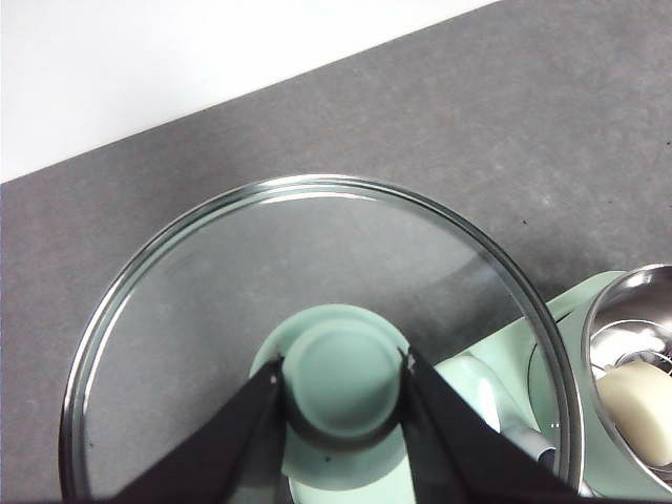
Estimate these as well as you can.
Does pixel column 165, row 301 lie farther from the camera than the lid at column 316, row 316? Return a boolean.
true

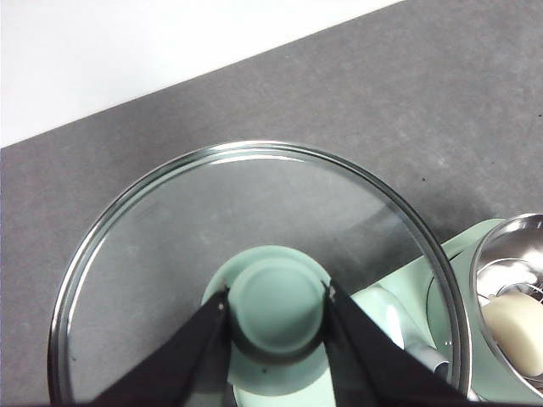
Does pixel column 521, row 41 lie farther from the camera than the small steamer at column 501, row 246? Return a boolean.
true

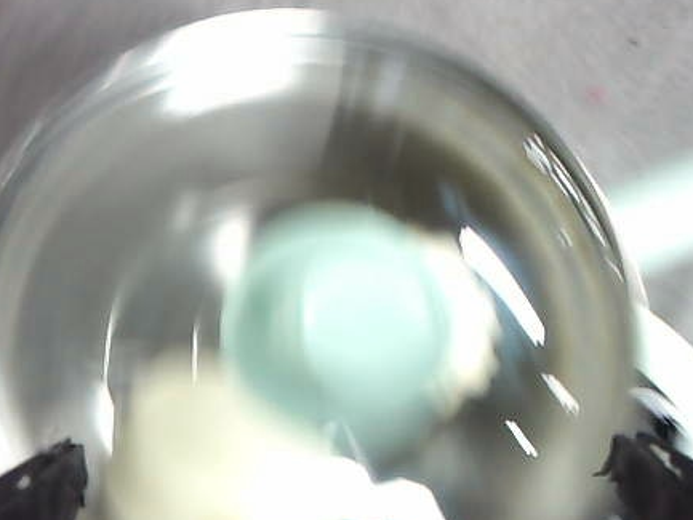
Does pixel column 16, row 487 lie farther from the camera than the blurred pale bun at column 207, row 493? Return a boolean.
false

